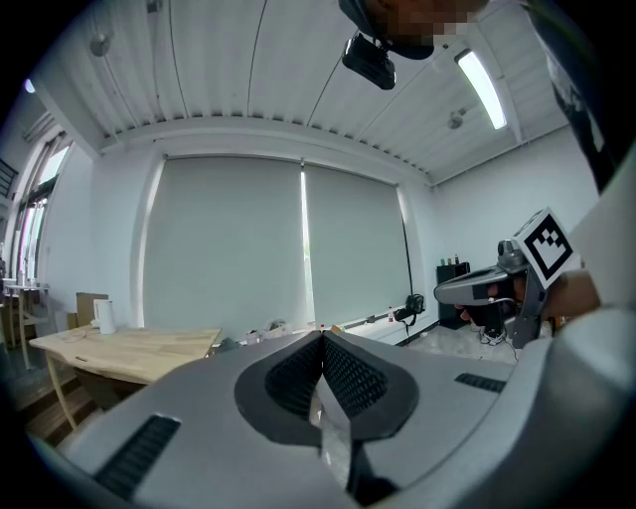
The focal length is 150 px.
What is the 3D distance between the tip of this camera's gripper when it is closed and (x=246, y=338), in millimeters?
1368

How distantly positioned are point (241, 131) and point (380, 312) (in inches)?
112.02

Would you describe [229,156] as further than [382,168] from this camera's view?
No

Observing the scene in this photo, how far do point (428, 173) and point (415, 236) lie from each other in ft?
5.117

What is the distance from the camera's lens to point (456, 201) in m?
2.146

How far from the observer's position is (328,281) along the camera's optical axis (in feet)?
5.501

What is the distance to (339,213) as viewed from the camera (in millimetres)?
1857

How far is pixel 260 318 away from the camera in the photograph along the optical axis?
1.391 meters

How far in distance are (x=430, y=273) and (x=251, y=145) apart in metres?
3.126

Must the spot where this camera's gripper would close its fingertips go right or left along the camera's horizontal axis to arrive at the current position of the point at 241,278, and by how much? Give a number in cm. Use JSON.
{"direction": "left", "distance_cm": 79.0}

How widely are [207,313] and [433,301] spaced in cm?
312.5

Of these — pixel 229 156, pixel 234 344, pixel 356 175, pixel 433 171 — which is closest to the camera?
pixel 234 344

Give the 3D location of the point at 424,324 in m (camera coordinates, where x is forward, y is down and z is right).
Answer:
(1.956, 1.068, 1.619)

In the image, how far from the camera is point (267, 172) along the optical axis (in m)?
1.584

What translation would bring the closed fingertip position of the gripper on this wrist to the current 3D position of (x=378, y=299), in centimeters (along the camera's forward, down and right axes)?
(182.6, 53.9, 76.8)

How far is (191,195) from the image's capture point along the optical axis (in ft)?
4.037

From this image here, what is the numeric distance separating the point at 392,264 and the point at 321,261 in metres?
1.147

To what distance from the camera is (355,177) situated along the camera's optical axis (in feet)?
6.750

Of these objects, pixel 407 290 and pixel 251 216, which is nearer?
pixel 251 216

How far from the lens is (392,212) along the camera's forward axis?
2271mm

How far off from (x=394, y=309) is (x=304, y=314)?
4.445ft

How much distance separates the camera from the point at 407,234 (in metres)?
2.304

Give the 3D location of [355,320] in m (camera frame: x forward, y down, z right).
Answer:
(1.755, 0.798, 0.421)

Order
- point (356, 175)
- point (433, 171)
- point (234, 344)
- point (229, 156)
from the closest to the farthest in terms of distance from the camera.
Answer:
point (234, 344) → point (229, 156) → point (356, 175) → point (433, 171)

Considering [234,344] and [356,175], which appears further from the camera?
[356,175]

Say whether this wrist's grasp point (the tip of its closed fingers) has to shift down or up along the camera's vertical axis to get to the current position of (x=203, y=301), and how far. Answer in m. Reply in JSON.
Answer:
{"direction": "down", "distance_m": 0.384}

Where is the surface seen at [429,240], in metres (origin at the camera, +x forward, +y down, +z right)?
(2.237, -0.282, 1.857)
